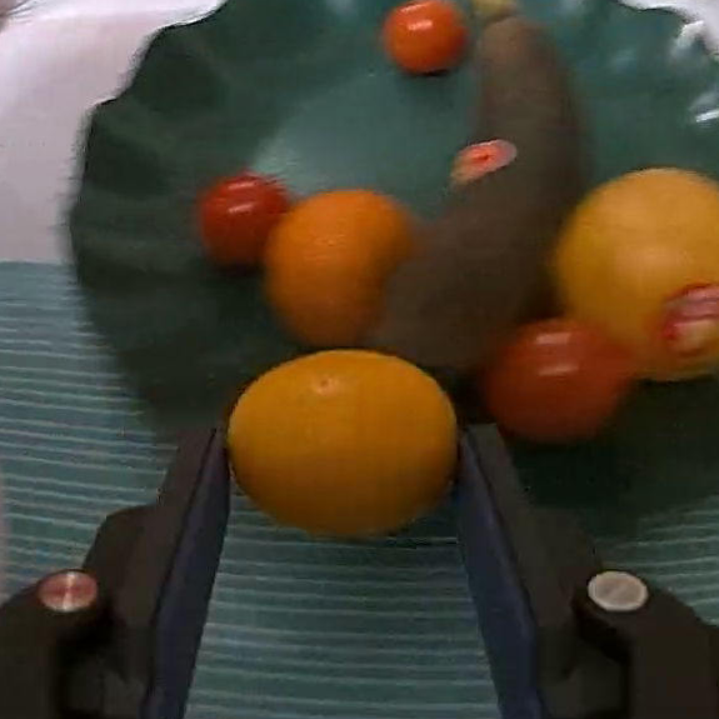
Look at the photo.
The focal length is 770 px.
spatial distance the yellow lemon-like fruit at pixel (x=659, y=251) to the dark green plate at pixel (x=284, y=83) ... 6.1 inches
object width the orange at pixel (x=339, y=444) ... 1.4 inches
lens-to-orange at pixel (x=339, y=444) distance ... 4.3 inches
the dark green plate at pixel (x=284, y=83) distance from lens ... 10.8 inches
